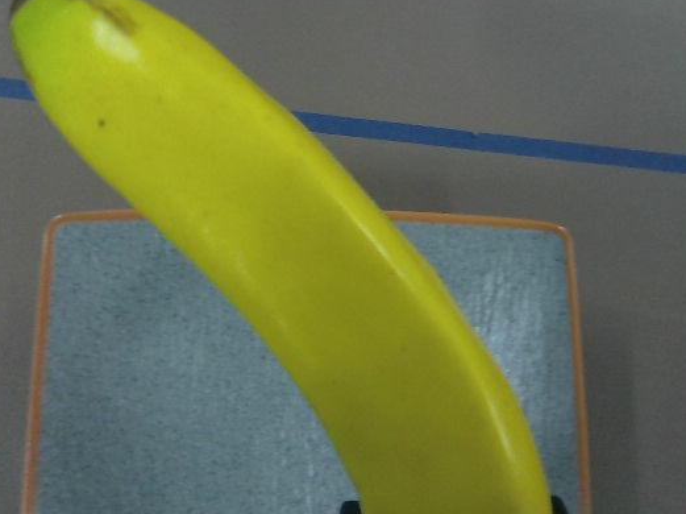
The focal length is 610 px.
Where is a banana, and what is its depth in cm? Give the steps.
Position in the image: (211, 158)
Edge pixels: (228, 298), (362, 191)
Apparent size = √((362 - 228)² + (298 - 191)²) = 171 px
True size ≈ 3.6 cm
Depth = focal length × true size / apparent size = 610 × 3.6 / 171 = 12.8 cm
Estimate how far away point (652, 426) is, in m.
0.309
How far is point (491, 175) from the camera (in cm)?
32.2
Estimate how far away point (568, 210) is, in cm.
32.2
